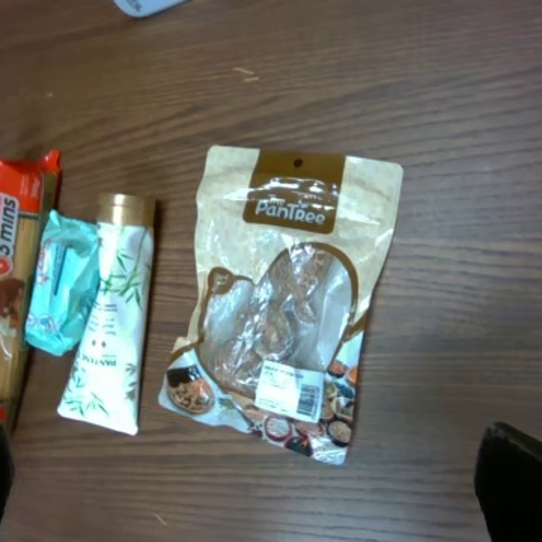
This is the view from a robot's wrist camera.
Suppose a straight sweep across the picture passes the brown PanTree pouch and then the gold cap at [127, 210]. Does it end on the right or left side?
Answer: left
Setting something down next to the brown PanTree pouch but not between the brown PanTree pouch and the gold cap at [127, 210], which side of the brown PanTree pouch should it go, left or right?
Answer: right
